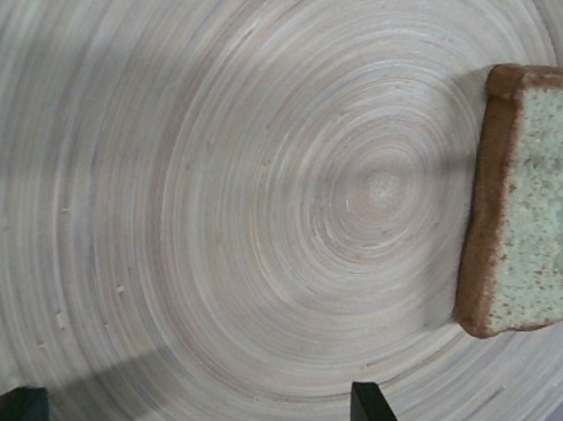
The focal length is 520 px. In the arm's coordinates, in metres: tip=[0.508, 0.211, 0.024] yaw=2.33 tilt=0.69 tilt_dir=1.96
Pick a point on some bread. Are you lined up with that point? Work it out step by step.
Bread: pixel (560, 241)
Going straight down, the gripper lands at: (177, 373)
Offset right in the image: about 0.177 m
Offset up in the image: about 0.014 m
Image right, in the arm's axes = (cos(yaw), sin(yaw)) = (cos(2.33), sin(2.33)) = (-0.688, 0.725)
Image up, in the arm's axes = (-sin(yaw), cos(yaw)) = (-0.725, -0.688)
Move = offset right * image right + offset up * image up = 0.177 * (-0.688, 0.725) + 0.014 * (-0.725, -0.688) = (-0.132, 0.119) m
Target = tip + move = (0.508, 0.211) + (-0.132, 0.119) = (0.376, 0.330) m
Length of the move = sqrt((-0.132)^2 + 0.119^2) = 0.178 m
Lined up (within 0.02 m)? 0.178 >= 0.02, so no
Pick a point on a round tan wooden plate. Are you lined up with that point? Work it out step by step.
Round tan wooden plate: pixel (217, 114)
Going straight down, the gripper lands at: (177, 373)
Offset right in the image: about 0.018 m
Offset up in the image: about 0.085 m
Image right, in the arm's axes = (cos(yaw), sin(yaw)) = (cos(2.33), sin(2.33)) = (-0.688, 0.725)
Image up, in the arm's axes = (-sin(yaw), cos(yaw)) = (-0.725, -0.688)
Move = offset right * image right + offset up * image up = 0.018 * (-0.688, 0.725) + 0.085 * (-0.725, -0.688) = (-0.074, -0.045) m
Target = tip + move = (0.508, 0.211) + (-0.074, -0.045) = (0.434, 0.166) m
Length of the move = sqrt((-0.074)^2 + (-0.045)^2) = 0.087 m
Lined up (within 0.02 m)? 0.087 >= 0.02, so no
